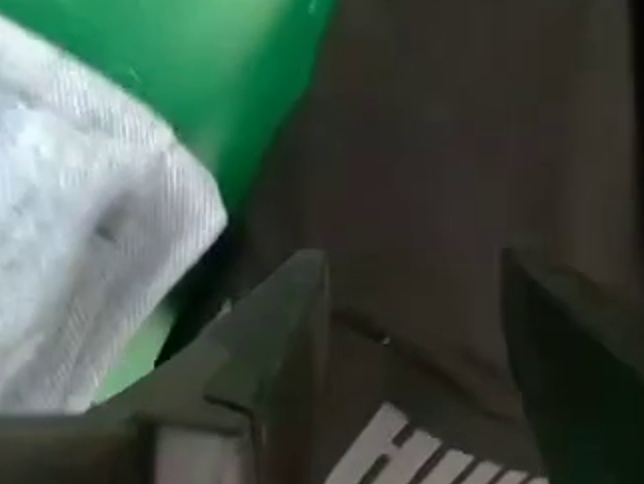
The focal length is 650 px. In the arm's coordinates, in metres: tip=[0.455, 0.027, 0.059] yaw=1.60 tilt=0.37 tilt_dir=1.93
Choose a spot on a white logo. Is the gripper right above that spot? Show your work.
White logo: pixel (437, 467)
Where the gripper would land: (315, 207)
Gap right in the picture ≈ 0.039 m
Gap up in the picture ≈ -0.086 m
Picture right, in the arm's axes = (cos(yaw), sin(yaw)) = (cos(1.60), sin(1.60)) = (-0.029, 1.000)
Picture up, in the arm's axes = (-sin(yaw), cos(yaw)) = (-1.000, -0.029)
Move = gap right · picture right + gap up · picture up = 0.039 · (-0.029, 1.000) + (-0.086) · (-1.000, -0.029) = (0.085, 0.041) m
Goal = tip + move = (0.455, 0.027) + (0.085, 0.041) = (0.540, 0.068) m
Distance to move = √(0.085² + 0.041²) = 0.094 m
Lined up (within 0.02 m)? 0.094 ≥ 0.02, so no
